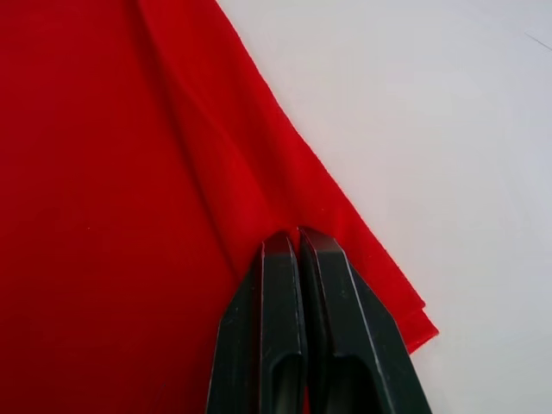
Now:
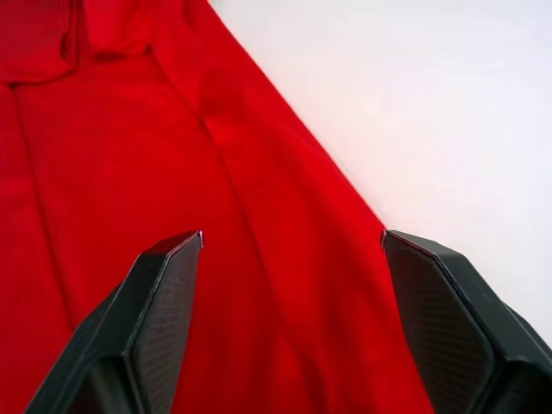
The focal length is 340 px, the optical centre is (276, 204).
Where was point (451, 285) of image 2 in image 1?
on the gripper
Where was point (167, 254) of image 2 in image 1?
on the gripper
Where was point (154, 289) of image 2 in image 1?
on the gripper
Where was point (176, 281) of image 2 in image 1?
on the gripper
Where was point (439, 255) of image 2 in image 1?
on the gripper
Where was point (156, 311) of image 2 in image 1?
on the gripper
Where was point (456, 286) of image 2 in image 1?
on the gripper
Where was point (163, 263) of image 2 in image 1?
on the gripper
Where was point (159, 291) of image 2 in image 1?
on the gripper
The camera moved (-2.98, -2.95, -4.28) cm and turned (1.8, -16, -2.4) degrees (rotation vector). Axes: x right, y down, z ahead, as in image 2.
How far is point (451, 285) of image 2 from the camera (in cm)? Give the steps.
Same point in image 1: it moves with the camera, so can't triangulate
Depth ≈ 6.6 cm
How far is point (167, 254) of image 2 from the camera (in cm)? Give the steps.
Same point in image 1: it moves with the camera, so can't triangulate
Depth ≈ 7.5 cm
